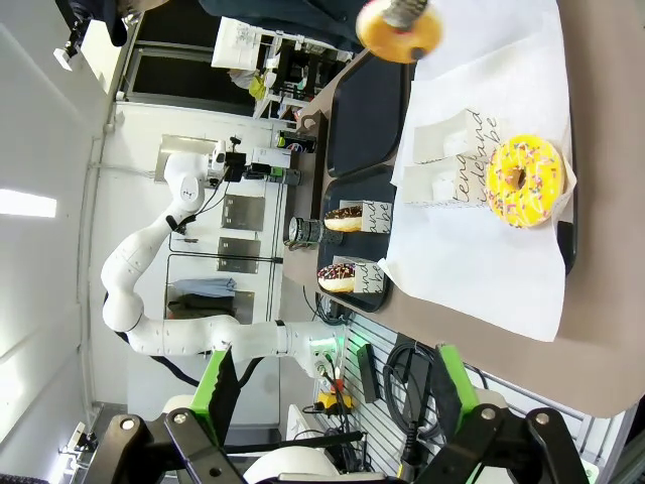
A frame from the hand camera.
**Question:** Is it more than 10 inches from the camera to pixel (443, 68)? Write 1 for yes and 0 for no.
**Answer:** 1

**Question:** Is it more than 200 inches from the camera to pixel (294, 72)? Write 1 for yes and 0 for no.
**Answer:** 0

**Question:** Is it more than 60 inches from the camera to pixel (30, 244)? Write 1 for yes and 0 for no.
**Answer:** 1

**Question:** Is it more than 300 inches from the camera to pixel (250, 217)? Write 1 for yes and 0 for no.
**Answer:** 0

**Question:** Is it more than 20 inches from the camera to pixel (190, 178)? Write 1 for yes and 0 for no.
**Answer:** 1

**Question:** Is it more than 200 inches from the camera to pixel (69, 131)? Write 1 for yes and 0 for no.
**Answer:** 0

